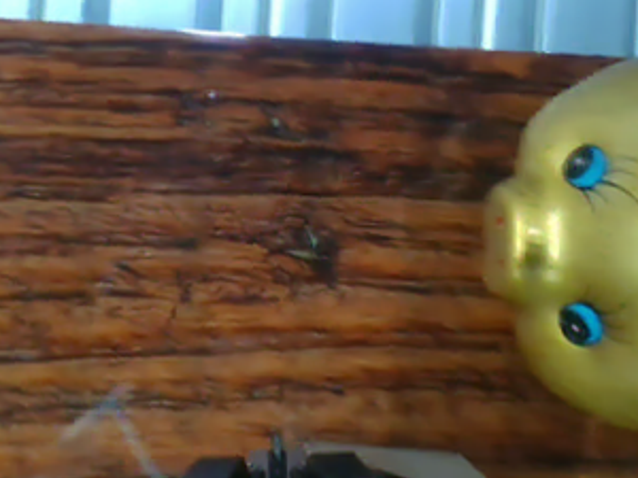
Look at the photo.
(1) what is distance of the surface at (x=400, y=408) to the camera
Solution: Somewhere near 355 millimetres.
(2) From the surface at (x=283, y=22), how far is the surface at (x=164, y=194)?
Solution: They're about 76 millimetres apart.
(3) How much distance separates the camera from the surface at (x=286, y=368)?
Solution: Close to 348 millimetres.
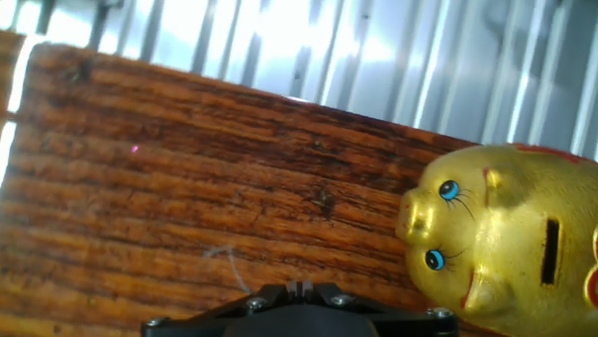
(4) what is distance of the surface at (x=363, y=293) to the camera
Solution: Somewhere near 364 millimetres.
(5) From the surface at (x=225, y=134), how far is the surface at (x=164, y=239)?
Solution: They're about 95 millimetres apart.
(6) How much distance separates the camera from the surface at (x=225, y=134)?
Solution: Close to 355 millimetres.
